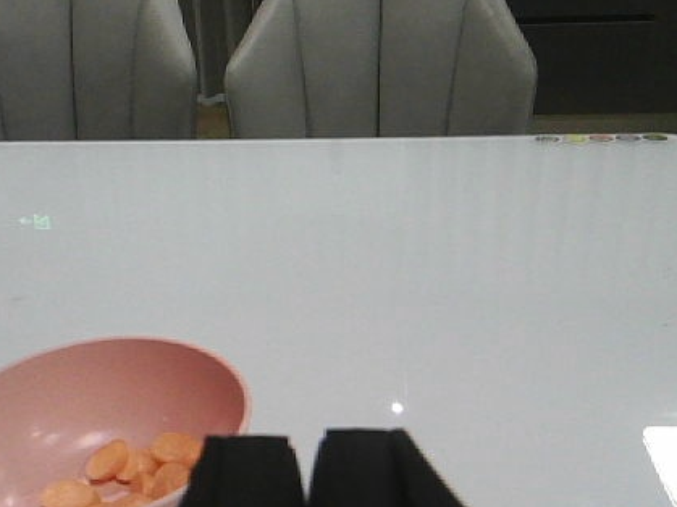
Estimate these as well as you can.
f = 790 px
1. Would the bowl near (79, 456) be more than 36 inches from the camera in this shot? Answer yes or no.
no
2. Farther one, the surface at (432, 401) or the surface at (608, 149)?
the surface at (608, 149)
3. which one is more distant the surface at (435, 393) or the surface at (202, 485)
the surface at (435, 393)
